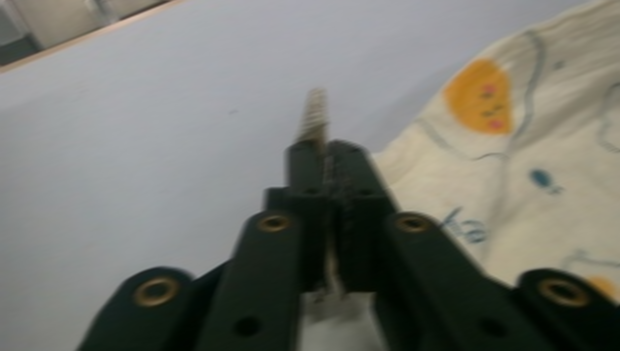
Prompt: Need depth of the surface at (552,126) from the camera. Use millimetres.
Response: 176

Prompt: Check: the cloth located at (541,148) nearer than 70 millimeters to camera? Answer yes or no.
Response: no

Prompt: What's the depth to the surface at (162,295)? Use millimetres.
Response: 59

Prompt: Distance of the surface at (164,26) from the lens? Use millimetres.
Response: 250

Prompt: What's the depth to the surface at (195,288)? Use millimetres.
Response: 62

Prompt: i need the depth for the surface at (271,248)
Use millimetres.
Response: 69

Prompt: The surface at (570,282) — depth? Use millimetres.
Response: 63

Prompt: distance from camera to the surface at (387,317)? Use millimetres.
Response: 79

